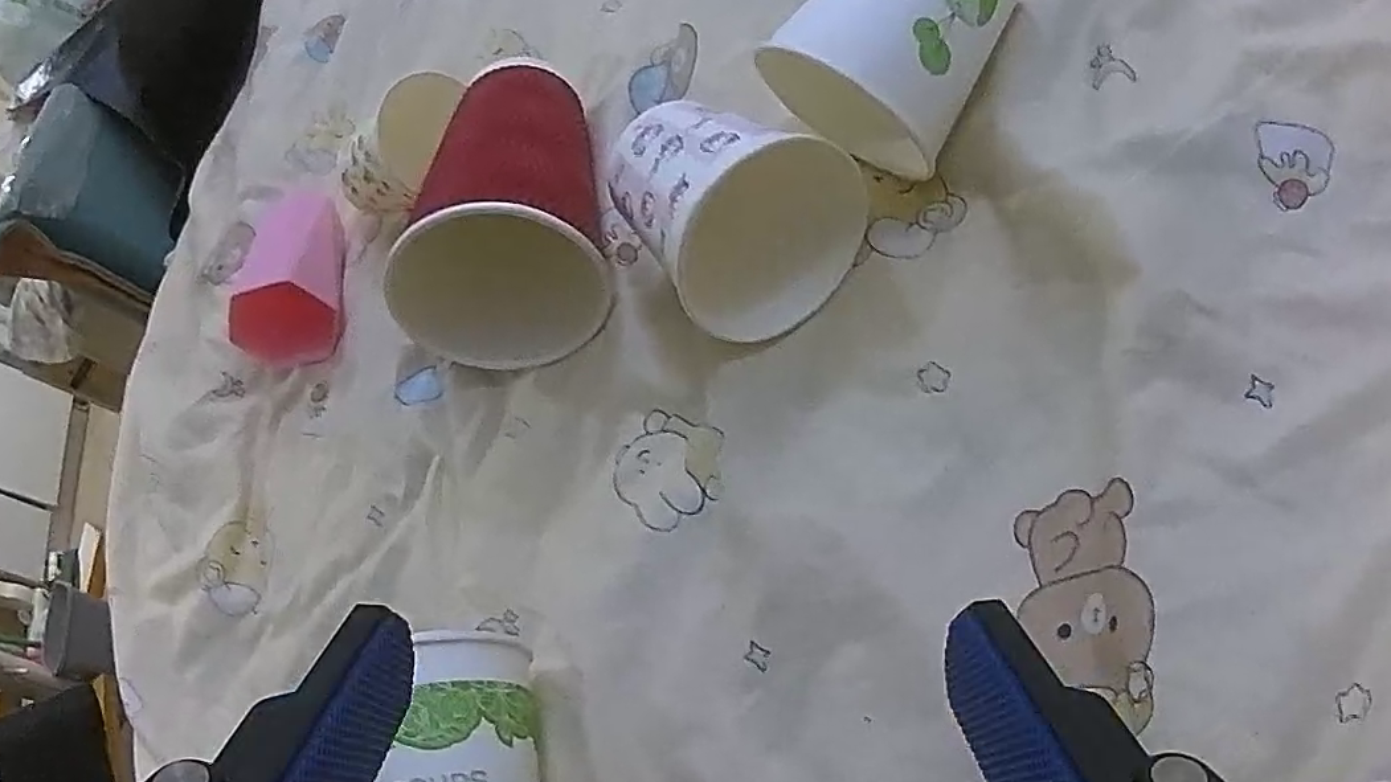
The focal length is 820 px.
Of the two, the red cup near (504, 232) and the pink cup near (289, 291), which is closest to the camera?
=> the red cup
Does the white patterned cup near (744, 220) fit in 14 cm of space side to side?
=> yes
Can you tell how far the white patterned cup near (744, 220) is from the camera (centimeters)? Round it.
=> approximately 24 cm
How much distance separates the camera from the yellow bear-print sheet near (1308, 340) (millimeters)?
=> approximately 167 mm
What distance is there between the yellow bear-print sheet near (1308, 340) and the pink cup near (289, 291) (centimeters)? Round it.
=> approximately 43 cm
